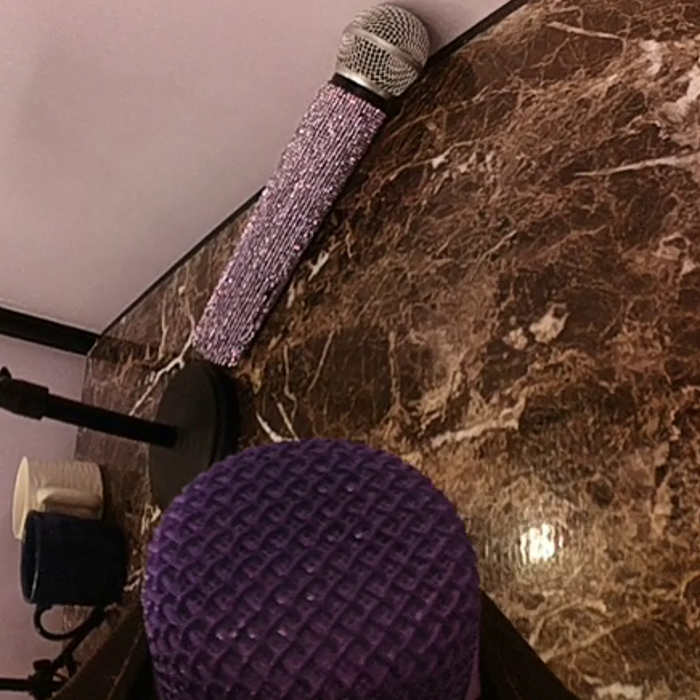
Would swinging the camera right bring the mug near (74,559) closer to the middle of the image?

no

With the camera held level facing south, which way from centre lies the mug, west or east?

east

